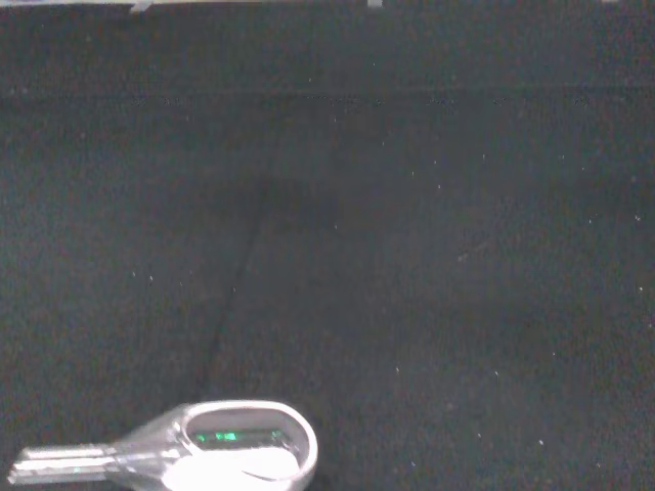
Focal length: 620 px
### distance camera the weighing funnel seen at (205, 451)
~0.235 metres.

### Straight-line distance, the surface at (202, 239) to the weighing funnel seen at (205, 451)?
~0.151 metres.

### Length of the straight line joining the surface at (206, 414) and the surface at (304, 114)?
~0.313 metres.

